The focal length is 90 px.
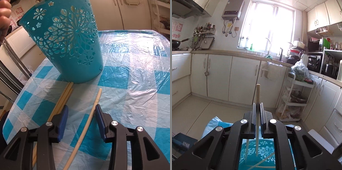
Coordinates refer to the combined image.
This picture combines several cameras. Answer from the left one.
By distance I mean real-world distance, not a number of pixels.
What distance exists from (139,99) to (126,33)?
0.27 metres

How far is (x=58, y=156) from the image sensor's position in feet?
0.31

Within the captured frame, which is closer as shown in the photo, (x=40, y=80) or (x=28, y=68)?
(x=40, y=80)

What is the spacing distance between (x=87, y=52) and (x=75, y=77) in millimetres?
57

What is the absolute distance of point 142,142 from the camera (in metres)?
0.05

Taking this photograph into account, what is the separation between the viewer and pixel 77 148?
0.10 metres

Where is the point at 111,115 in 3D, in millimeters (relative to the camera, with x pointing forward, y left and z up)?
(119, -40, -45)

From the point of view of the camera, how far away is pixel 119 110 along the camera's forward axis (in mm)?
119

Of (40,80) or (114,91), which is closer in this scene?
(114,91)

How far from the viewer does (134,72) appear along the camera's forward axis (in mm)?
153

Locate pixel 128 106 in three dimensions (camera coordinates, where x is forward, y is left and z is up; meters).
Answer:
(0.117, -0.067, -0.032)

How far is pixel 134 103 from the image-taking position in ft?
0.38

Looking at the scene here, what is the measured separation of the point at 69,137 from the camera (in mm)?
114

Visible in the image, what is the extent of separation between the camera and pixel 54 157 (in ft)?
0.31

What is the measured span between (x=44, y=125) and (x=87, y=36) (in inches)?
5.01

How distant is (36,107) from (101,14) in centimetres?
114.8

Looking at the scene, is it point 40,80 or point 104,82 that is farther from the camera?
point 40,80
